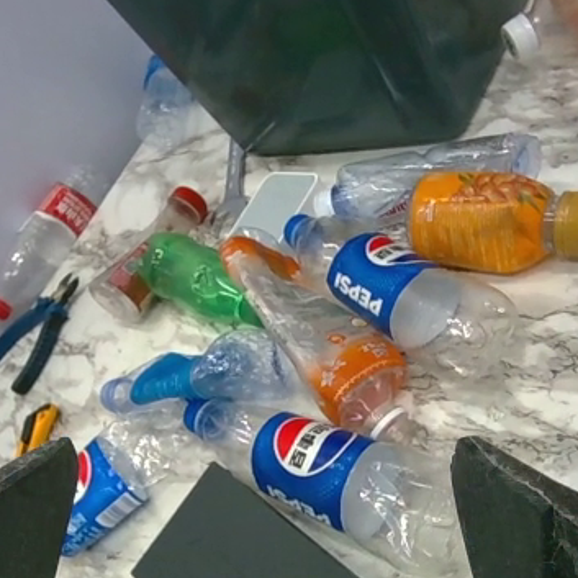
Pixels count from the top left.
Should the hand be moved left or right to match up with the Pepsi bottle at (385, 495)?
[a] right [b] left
a
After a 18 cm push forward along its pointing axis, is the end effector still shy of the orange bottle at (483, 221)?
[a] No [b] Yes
b
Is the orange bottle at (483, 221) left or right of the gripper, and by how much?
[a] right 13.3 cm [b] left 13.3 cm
a
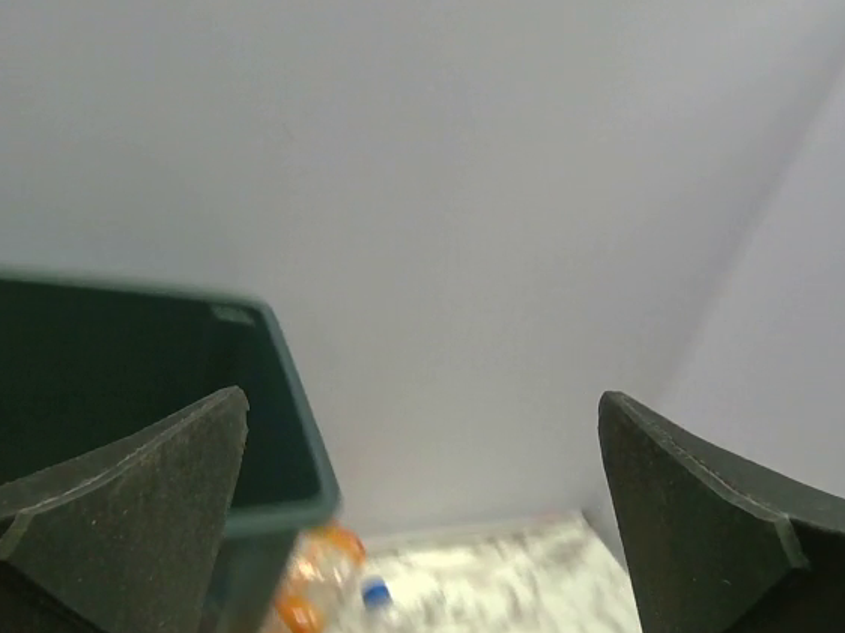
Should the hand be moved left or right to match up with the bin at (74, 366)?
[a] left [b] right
a
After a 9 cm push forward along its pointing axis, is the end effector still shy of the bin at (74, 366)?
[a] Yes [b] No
a
